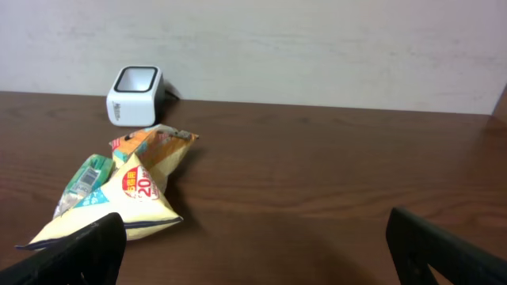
Q1. How far in front of the end effector tip, along its axis, is the yellow snack bag at pixel (x=139, y=194) (cm)?
A1. 11.7 cm

Q2. The yellow snack bag at pixel (x=139, y=194), relative to the gripper: left side or right side?
A2. left

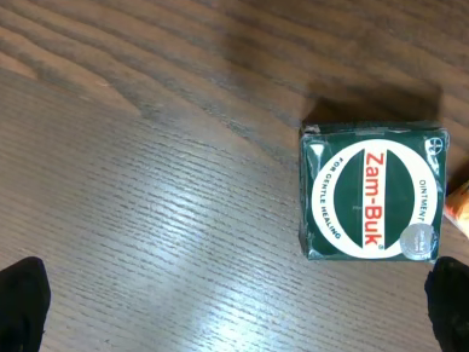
Q3. How far in front of the end effector tip, along its axis, is the Zam-Buk box at pixel (x=374, y=190) (cm)?
A3. 7.6 cm

Q4. The Zam-Buk box at pixel (x=374, y=190), relative to the gripper: left side or right side?
A4. right

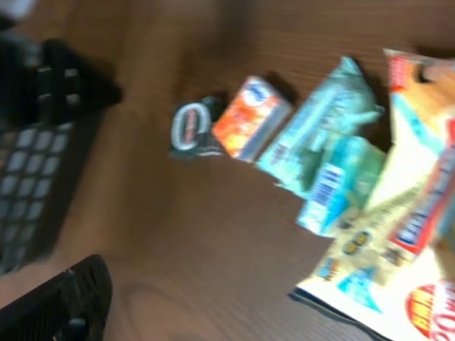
Q5. How far in front of the end effector tip, along its axis, is the snack bag at pixel (x=446, y=204) (cm)?
A5. 6.9 cm

Q6. The snack bag at pixel (x=446, y=204), relative to the gripper: left side or right side?
A6. right

